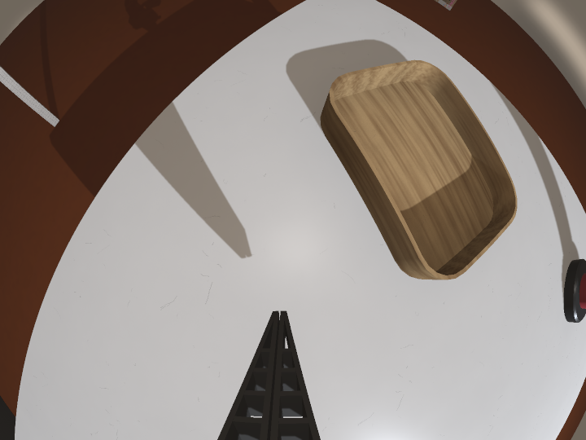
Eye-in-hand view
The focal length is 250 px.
The left-right offset of the tray at (420,165) with respect to the end effector is 10.5 cm to the right.
For the jaws to reach the spot at (212,224), they need to travel 4.5 cm to the left, 3.9 cm up and 4.2 cm forward.
I need to move sideways to line up with the spot at (368,231), and the move is 5.7 cm to the right.
To reach the spot at (173,299), the hand has to go left.
In the gripper's forward direction, the gap from the tips to the tray at (420,165) measures 7.3 cm.
The axial distance from the jaws to the spot at (368,231) is 5.0 cm.
Depth-wise, along the approach, the spot at (173,299) lies in front of the fingers by 1.8 cm.
